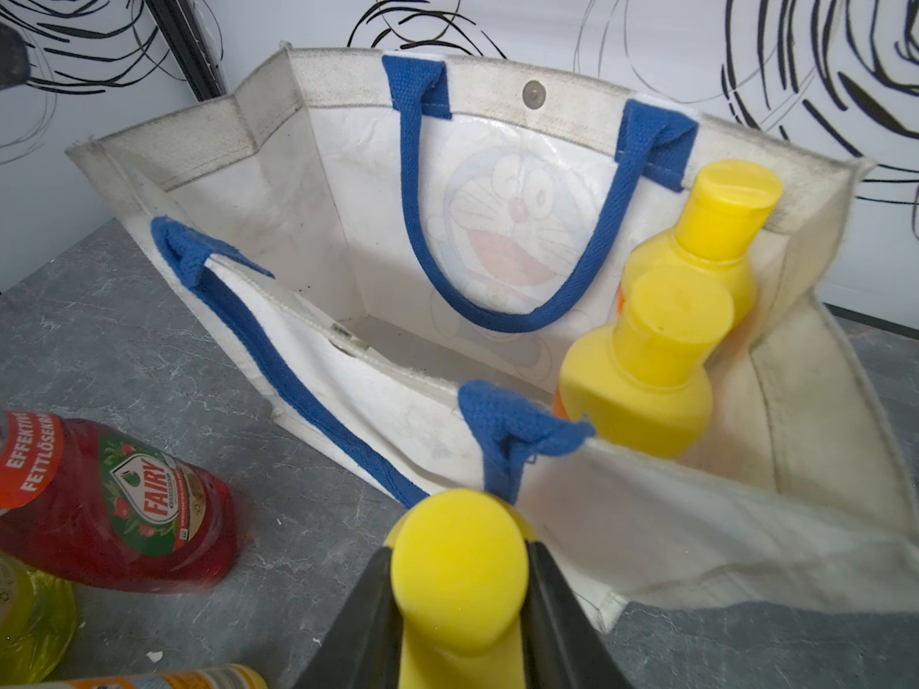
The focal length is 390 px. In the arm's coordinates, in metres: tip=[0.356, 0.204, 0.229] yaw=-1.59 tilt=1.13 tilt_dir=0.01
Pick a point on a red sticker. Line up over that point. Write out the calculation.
Red sticker: pixel (23, 472)
Going straight down, the gripper lands at: (461, 562)
Error right in the picture: about -0.202 m
Error up in the picture: about 0.044 m
Picture right, in the arm's axes = (cos(yaw), sin(yaw)) = (cos(-1.59), sin(-1.59)) = (-0.019, -1.000)
Picture up, in the arm's axes = (-sin(yaw), cos(yaw)) = (1.000, -0.019)
Move = error right * picture right + error up * picture up = -0.202 * (-0.019, -1.000) + 0.044 * (1.000, -0.019) = (0.048, 0.201) m
New position = tip + move = (0.356, 0.204) + (0.048, 0.201) = (0.404, 0.405) m
Distance to move = sqrt(0.048^2 + 0.201^2) = 0.207 m
Lined up to begin with (within 0.02 m)? 0.207 >= 0.02, so no
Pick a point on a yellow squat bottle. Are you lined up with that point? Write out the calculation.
Yellow squat bottle: pixel (736, 190)
Going straight down, the gripper lands at: (461, 562)
Error right in the picture: about 0.098 m
Error up in the picture: about 0.105 m
Picture right, in the arm's axes = (cos(yaw), sin(yaw)) = (cos(-1.59), sin(-1.59)) = (-0.019, -1.000)
Picture up, in the arm's axes = (-sin(yaw), cos(yaw)) = (1.000, -0.019)
Move = error right * picture right + error up * picture up = 0.098 * (-0.019, -1.000) + 0.105 * (1.000, -0.019) = (0.103, -0.100) m
New position = tip + move = (0.356, 0.204) + (0.103, -0.100) = (0.459, 0.104) m
Distance to move = sqrt(0.103^2 + (-0.100)^2) = 0.144 m
Lined up (within 0.02 m)? 0.144 >= 0.02, so no
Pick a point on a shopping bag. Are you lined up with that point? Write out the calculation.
Shopping bag: pixel (391, 219)
Going straight down, the gripper lands at: (461, 562)
Error right in the picture: about -0.062 m
Error up in the picture: about 0.245 m
Picture right, in the arm's axes = (cos(yaw), sin(yaw)) = (cos(-1.59), sin(-1.59)) = (-0.019, -1.000)
Picture up, in the arm's axes = (-sin(yaw), cos(yaw)) = (1.000, -0.019)
Move = error right * picture right + error up * picture up = -0.062 * (-0.019, -1.000) + 0.245 * (1.000, -0.019) = (0.246, 0.057) m
New position = tip + move = (0.356, 0.204) + (0.246, 0.057) = (0.602, 0.261) m
Distance to move = sqrt(0.246^2 + 0.057^2) = 0.253 m
Lined up (within 0.02 m)? 0.253 >= 0.02, so no
